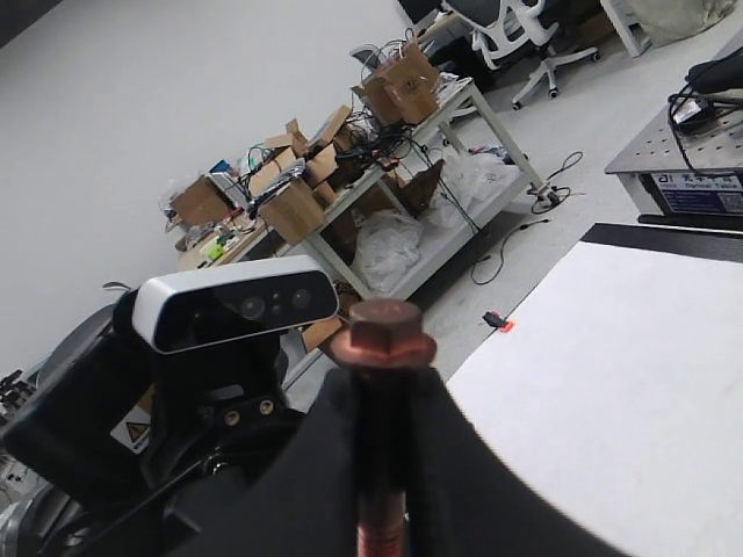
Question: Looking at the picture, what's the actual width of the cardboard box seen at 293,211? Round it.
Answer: Approximately 0.2m.

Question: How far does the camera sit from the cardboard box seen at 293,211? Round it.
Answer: It's about 2.4m away.

